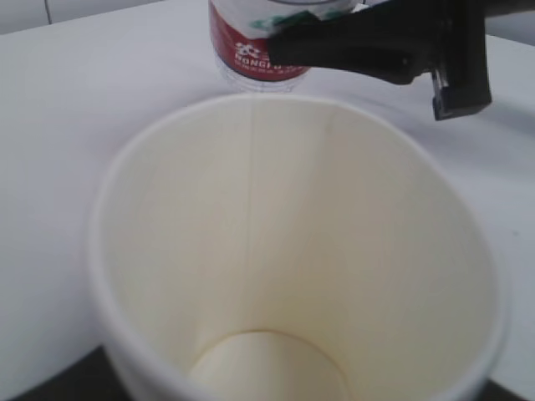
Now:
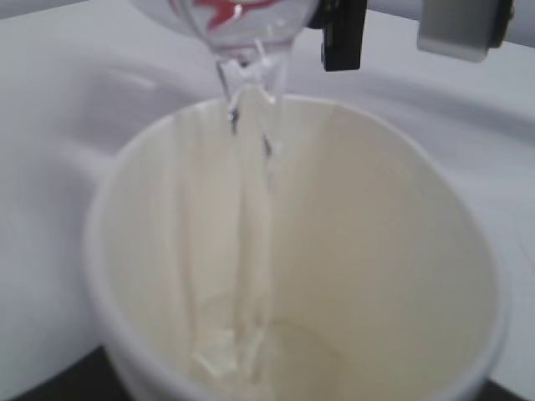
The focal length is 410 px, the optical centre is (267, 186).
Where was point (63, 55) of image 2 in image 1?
[130, 56]
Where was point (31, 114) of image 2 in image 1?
[109, 110]
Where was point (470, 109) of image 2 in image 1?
[527, 118]
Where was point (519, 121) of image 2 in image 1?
out of view
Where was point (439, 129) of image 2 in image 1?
[498, 137]
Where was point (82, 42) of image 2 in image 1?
[146, 43]
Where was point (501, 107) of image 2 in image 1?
out of view
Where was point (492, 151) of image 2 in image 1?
out of view
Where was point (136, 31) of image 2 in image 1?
[195, 34]
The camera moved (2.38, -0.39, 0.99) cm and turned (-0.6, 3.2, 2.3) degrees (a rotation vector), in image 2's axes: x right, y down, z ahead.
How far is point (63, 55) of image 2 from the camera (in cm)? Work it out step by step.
Match in image 1: (130, 56)
Lens distortion: small
Without the rotation = (130, 56) rotated by (0.6, -3.2, -2.3) degrees = (98, 55)
Parallax in x = 98 - 63 = 35 px
Pixels from centre = 98 - 267 = -169 px
Depth = (focal length × move right - pixels from centre × move ahead) / parallax = (410 × 2.38 - (-169) × 0.99) / 35 = (975.8 - (-167.31)) / 35 = 1143.11 / 35 = 32.7 cm
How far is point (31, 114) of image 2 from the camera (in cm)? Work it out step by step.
Match in image 1: (109, 110)
Lens distortion: small
Without the rotation = (109, 110) rotated by (0.6, -3.2, -2.3) degrees = (79, 111)
Parallax in x = 79 - 31 = 48 px
Pixels from centre = 79 - 267 = -188 px
Depth = (focal length × move right - pixels from centre × move ahead) / parallax = (410 × 2.38 - (-188) × 0.99) / 48 = (975.8 - (-186.12)) / 48 = 1161.92 / 48 = 24.2 cm
